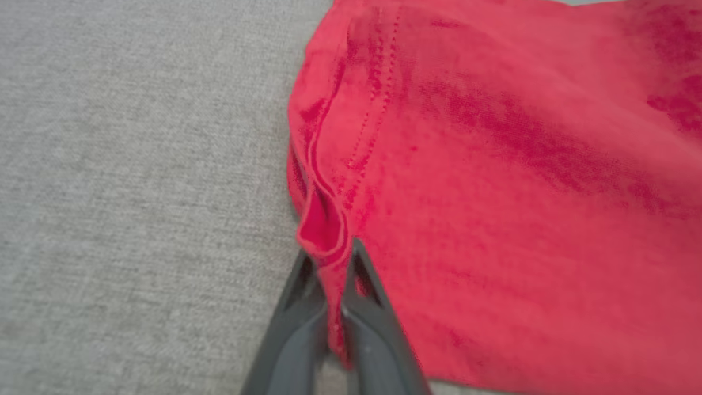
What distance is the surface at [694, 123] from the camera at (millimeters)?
157
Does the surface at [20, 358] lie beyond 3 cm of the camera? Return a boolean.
True
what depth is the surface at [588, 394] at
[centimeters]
8.5
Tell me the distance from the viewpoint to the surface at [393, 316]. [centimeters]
7.6
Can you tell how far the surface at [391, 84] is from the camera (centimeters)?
13.4
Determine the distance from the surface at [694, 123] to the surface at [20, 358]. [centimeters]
23.4
